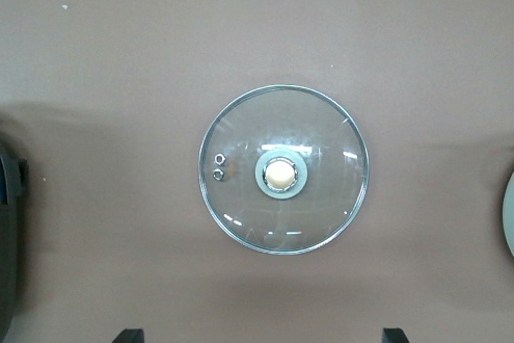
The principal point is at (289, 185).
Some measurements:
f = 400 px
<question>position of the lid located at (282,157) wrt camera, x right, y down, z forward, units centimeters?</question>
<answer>(-0.9, -3.7, 54.3)</answer>
